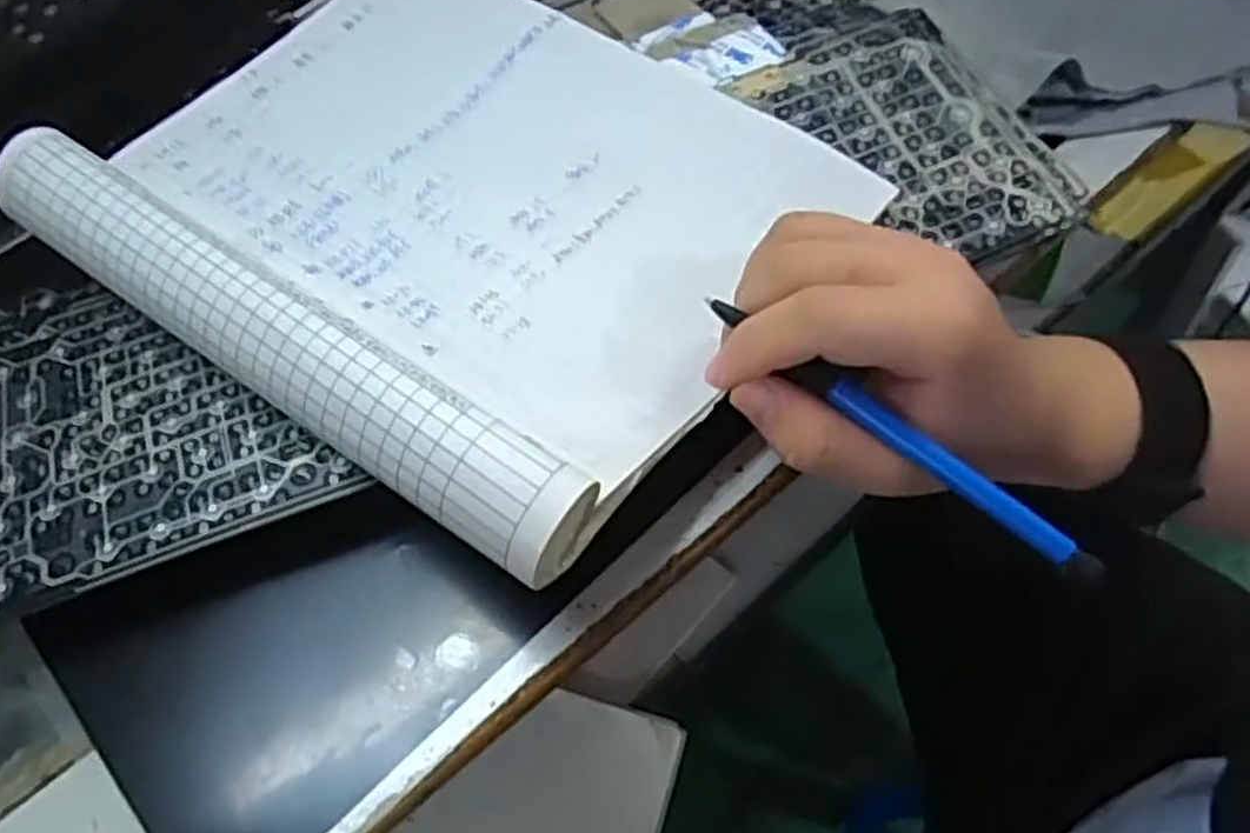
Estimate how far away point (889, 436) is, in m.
0.271
